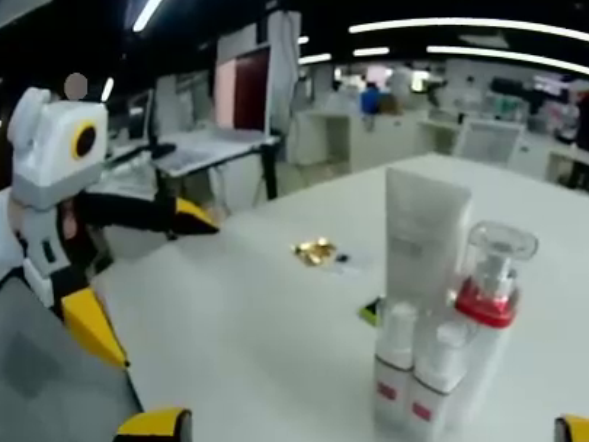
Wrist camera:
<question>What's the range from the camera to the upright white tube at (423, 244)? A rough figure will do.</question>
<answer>around 7 inches</answer>
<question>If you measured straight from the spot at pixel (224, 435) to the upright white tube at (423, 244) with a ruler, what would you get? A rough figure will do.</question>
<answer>around 9 inches</answer>
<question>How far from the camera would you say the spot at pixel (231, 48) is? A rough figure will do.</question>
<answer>around 162 inches</answer>
